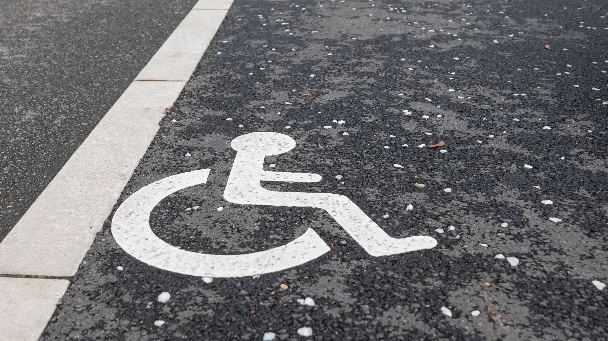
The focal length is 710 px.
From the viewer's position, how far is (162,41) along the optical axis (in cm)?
432

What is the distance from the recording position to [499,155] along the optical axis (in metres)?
2.88

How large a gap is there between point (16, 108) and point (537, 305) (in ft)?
8.01

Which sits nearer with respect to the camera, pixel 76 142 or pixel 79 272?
pixel 79 272

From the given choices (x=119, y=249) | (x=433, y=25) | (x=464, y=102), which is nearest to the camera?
(x=119, y=249)

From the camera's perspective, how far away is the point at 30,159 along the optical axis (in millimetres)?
2731

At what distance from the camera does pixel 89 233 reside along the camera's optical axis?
2.23 metres

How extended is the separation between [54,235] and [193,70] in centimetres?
177

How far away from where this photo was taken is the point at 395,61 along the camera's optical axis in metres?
4.00

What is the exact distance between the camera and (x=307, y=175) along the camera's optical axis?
2.66m

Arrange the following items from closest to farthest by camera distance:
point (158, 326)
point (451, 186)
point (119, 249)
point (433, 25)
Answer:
point (158, 326) < point (119, 249) < point (451, 186) < point (433, 25)

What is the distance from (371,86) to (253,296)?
1.88m

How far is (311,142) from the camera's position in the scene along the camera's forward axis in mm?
2950

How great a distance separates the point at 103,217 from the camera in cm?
233

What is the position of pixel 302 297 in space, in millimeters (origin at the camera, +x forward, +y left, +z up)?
(1962, 6, -351)

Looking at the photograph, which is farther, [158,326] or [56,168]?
[56,168]

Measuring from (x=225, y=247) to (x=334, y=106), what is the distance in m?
1.34

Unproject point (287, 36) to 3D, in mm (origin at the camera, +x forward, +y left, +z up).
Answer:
(4447, 106, 848)

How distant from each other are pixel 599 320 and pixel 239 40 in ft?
9.77

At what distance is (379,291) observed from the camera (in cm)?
200

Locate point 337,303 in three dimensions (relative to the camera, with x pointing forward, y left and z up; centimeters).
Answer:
(194, -9, -36)

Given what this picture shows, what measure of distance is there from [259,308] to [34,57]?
107 inches
